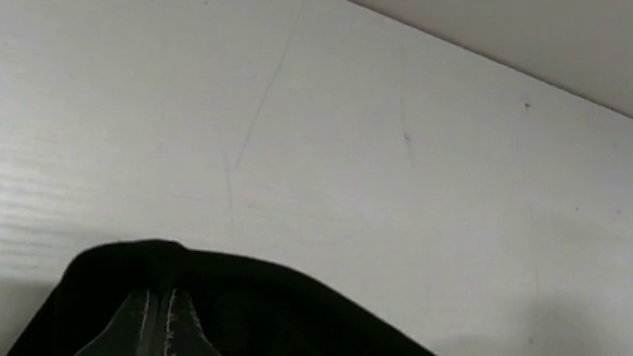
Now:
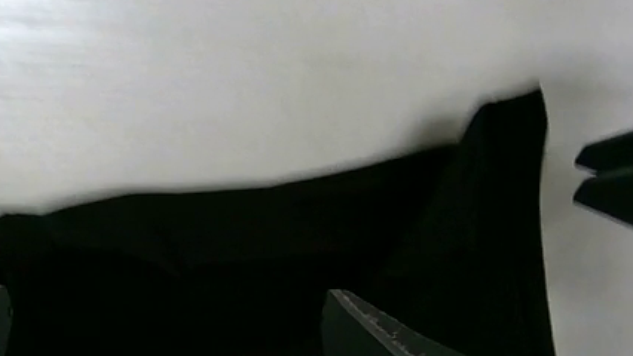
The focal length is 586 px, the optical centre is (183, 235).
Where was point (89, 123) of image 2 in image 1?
out of view
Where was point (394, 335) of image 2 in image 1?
on the gripper
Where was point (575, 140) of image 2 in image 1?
out of view
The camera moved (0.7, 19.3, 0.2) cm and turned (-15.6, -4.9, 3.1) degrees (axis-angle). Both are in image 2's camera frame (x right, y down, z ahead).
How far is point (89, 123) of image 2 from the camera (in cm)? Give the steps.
Match in image 1: out of view, so can't triangulate
Depth by eye ≈ 23.3 cm
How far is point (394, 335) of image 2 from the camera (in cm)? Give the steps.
Match in image 1: it moves with the camera, so can't triangulate
Depth by eye ≈ 10.7 cm
